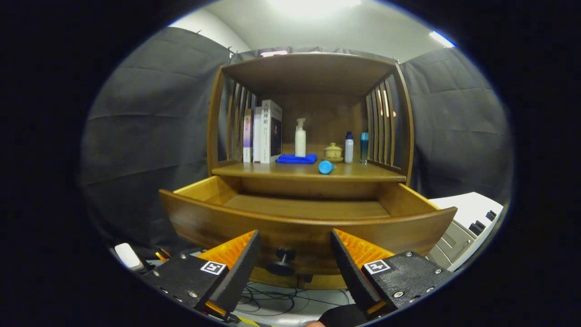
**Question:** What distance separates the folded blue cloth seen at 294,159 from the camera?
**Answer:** 55 cm

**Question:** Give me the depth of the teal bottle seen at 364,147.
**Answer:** 56 cm

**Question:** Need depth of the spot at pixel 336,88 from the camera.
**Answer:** 54 cm

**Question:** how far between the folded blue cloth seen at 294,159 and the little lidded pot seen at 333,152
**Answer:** 15 cm

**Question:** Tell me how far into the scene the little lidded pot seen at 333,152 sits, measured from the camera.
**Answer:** 55 cm

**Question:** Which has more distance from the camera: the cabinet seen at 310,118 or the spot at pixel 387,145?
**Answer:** the cabinet seen at 310,118

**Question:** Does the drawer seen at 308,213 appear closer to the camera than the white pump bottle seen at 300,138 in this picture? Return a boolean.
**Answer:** true

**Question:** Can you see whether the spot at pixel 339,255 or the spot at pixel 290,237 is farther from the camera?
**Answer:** the spot at pixel 290,237

